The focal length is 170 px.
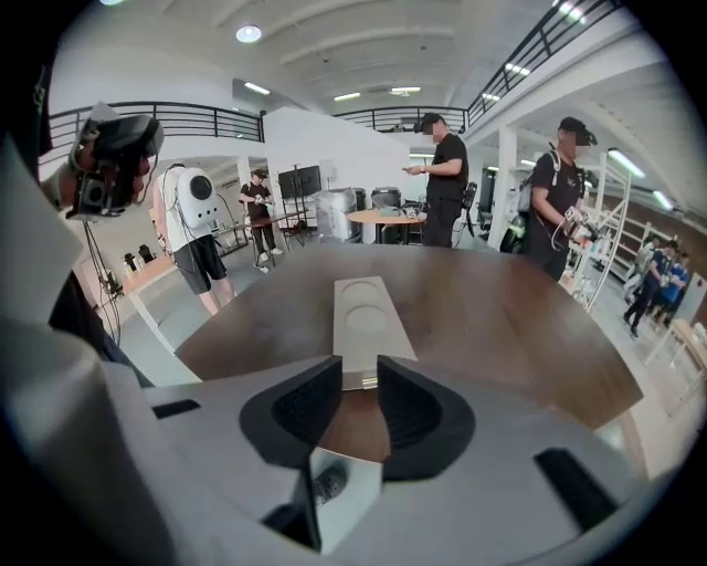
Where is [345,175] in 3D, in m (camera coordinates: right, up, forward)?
(-0.200, 2.400, 3.594)

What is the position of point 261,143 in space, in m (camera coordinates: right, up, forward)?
(-2.697, 3.882, 3.698)

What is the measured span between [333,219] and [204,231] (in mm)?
1967

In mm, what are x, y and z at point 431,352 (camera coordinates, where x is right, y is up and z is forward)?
(152, -149, 290)

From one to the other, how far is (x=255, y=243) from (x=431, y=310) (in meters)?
3.183

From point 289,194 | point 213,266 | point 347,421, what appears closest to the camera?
point 347,421

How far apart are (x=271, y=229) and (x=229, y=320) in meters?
2.940

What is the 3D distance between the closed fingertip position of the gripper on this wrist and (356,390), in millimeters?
191

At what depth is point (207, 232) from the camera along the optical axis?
112.3 centimetres

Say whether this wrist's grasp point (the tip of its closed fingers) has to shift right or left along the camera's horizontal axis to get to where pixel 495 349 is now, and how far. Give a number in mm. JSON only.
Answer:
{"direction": "right", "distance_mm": 300}

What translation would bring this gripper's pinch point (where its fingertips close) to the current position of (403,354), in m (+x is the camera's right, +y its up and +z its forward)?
(0.080, -0.061, 0.116)

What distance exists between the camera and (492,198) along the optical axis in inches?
224.89

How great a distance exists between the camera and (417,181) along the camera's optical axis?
4.419m

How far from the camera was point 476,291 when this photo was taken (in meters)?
0.437

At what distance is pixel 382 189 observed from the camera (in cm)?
297.9

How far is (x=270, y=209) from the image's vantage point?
2.789 meters

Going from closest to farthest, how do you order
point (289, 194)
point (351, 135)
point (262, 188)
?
1. point (262, 188)
2. point (351, 135)
3. point (289, 194)

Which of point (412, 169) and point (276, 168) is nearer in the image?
point (412, 169)

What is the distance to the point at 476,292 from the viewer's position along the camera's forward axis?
1.426 feet

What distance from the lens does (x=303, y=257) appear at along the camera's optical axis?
0.762 m

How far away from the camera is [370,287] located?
0.379m

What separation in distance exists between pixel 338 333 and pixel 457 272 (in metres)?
0.499

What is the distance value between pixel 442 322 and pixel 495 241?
3377mm

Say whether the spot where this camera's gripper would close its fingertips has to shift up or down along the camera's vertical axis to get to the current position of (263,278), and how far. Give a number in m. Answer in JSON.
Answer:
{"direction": "up", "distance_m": 0.045}

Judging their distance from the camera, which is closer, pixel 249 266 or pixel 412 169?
pixel 412 169

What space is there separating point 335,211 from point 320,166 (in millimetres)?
1799

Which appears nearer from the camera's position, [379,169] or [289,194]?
[379,169]
